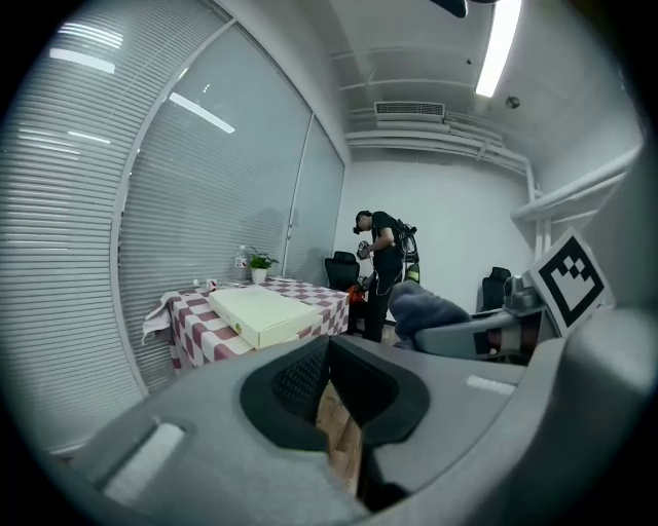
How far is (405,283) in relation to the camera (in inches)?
6.96

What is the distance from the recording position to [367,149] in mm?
2310

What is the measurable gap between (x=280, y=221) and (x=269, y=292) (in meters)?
0.73

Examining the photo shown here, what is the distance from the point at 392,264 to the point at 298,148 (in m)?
1.30

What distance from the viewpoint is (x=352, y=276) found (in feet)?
6.91

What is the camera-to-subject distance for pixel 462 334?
105 mm

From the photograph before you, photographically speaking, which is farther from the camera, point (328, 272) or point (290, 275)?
point (328, 272)

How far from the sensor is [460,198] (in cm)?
185.2

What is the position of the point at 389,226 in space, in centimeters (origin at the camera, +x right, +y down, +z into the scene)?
(50.0, -29.5, 123.3)

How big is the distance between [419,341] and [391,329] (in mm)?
2223

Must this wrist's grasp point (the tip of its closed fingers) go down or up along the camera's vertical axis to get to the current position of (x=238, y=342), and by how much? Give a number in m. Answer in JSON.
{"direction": "down", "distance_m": 0.161}

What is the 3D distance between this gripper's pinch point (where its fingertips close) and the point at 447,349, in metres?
0.11

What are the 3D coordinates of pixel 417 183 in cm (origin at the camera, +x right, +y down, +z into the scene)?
(136.3, -120.9, 205.1)

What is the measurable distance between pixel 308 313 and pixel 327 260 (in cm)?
158.4

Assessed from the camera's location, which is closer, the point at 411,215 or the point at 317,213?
the point at 317,213

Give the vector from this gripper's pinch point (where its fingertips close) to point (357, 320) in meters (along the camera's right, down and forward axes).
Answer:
(0.325, 0.643, 1.656)

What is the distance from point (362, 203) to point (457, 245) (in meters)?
1.54

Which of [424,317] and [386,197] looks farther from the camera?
[386,197]

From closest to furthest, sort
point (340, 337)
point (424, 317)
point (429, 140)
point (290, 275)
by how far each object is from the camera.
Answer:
point (340, 337), point (424, 317), point (290, 275), point (429, 140)

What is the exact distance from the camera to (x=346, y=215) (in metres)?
2.32

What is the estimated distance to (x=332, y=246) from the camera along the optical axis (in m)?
2.32

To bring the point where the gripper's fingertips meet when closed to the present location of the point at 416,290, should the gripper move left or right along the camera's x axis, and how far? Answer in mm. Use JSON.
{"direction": "right", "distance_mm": 95}

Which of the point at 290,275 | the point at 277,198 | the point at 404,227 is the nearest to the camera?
the point at 277,198

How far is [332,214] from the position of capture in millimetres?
2132

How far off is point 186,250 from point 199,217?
17.3cm

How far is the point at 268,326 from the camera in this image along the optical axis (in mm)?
356

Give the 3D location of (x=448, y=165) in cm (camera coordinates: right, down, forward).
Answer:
(193.3, -155.6, 190.5)
